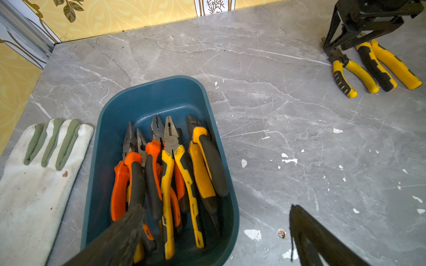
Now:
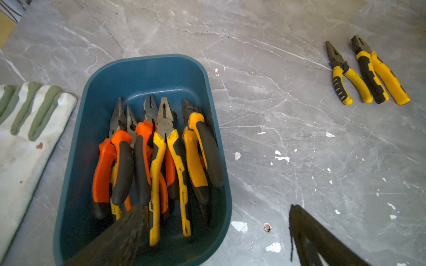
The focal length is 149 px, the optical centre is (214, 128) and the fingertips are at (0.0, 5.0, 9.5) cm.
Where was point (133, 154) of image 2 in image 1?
[144, 172]
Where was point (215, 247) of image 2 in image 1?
[226, 256]
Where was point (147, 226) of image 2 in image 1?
[162, 241]
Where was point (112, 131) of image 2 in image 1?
[125, 154]
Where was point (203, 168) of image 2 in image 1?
[210, 179]
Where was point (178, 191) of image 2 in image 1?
[188, 203]
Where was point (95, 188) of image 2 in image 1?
[113, 208]
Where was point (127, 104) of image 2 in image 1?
[137, 127]
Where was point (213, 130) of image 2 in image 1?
[215, 141]
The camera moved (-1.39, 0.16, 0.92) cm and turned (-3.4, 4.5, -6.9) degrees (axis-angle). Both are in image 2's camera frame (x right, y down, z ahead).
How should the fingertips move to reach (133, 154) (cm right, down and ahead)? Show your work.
Match in image 1: (144, 172)
Lens distortion: small
With the camera's turn undone = (144, 172) rotated by (3.4, -4.5, 6.9) degrees = (126, 155)
Disparity in x = 126 − 133 = -7 px, too small to triangulate
Depth ≈ 18.5 cm
Right of the camera ≈ -10.0 cm
Down from the camera ≈ 3.0 cm
From the fingertips = (right, down, depth) − fingertips = (-10.0, 3.0, 18.5) − (0.0, 5.0, 9.5) = (-10.0, -2.0, 9.0) cm
If I closed now, would that point be between the fingertips? no
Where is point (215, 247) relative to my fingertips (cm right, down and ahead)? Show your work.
Match in image 1: (226, 256)
Lens distortion: small
With the camera's turn undone = (226, 256) rotated by (3.4, -4.5, 6.9) degrees = (200, 241)
Disparity in x = 200 − 215 = -15 px
Pixels from centre = 200 − 214 = -14 px
Depth = (focal length × move right − pixels from centre × move ahead) / disparity = (149 × (-1.39) − (-14) × 0.92) / (-15) = (-207.11 − (-12.88)) / (-15) = -194.23 / (-15) = 12.9 cm
Right of the camera ≈ 0.1 cm
Down from the camera ≈ 9.7 cm
From the fingertips = (right, down, depth) − fingertips = (0.1, 9.7, 12.9) − (0.0, 5.0, 9.5) = (0.1, 4.7, 3.4) cm
If I closed now, would that point be between the fingertips? no
